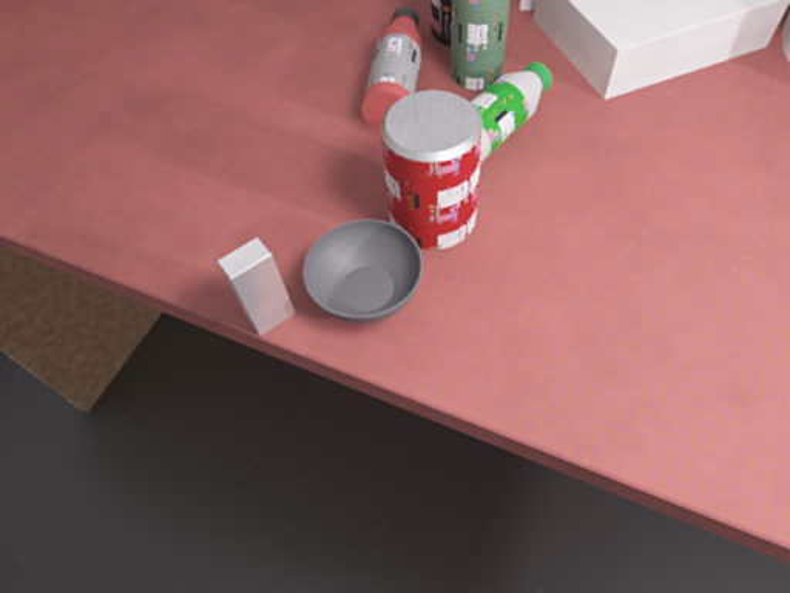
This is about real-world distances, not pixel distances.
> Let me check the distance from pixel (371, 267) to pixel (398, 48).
~23.5cm
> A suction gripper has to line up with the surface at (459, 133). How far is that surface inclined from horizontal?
~1°
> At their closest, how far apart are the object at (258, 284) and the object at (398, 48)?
~20.4cm
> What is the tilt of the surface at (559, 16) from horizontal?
~90°
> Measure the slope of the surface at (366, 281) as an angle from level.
~0°
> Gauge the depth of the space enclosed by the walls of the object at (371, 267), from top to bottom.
~3.1cm
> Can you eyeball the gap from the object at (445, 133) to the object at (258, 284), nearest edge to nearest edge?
~10.9cm
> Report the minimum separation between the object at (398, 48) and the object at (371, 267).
~14.1cm
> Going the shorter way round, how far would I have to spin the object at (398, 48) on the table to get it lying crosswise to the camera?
~82°
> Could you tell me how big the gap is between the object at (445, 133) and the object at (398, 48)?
~7.6cm
